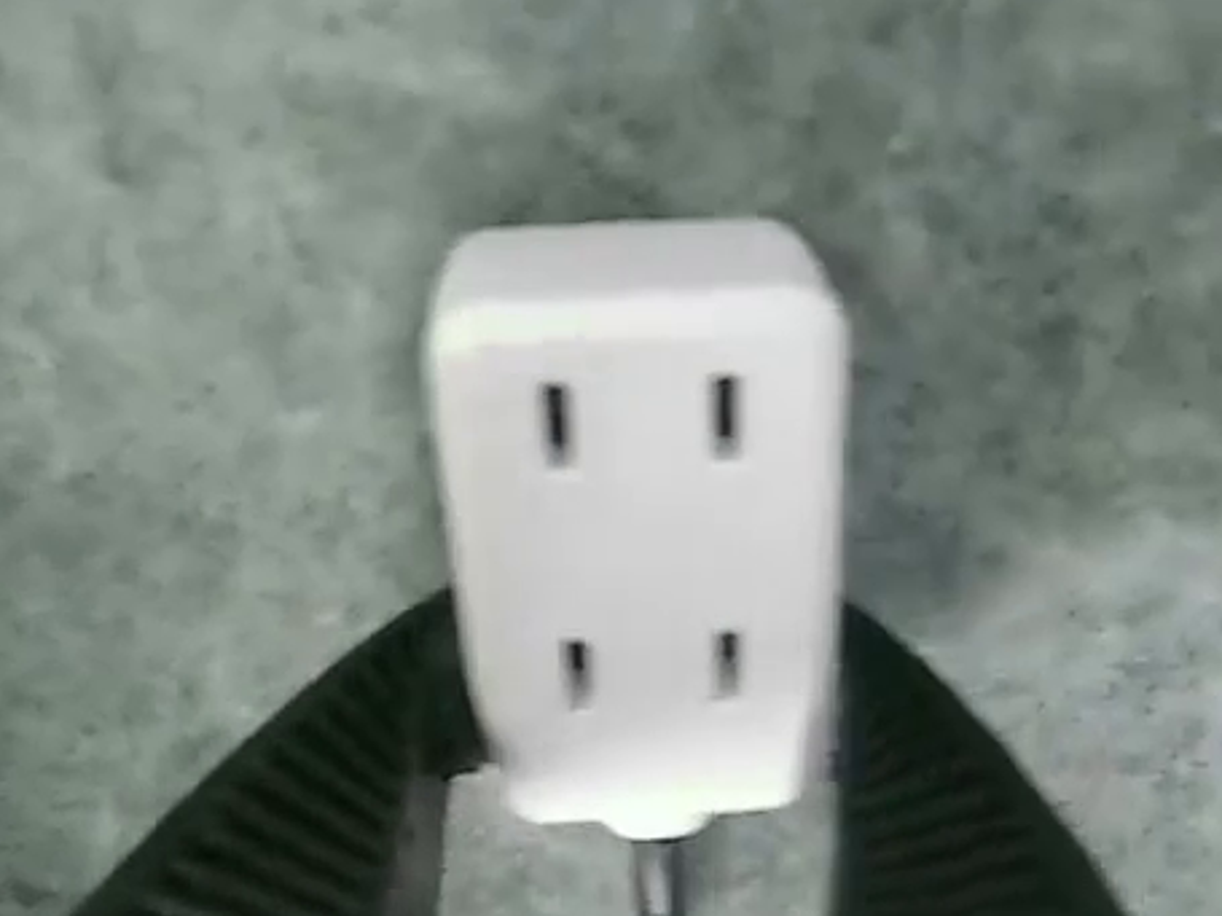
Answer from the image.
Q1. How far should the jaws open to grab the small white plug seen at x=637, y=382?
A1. My estimate is 3.1cm.

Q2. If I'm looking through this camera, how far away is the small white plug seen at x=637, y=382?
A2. The camera is 8.8cm from the small white plug seen at x=637, y=382.

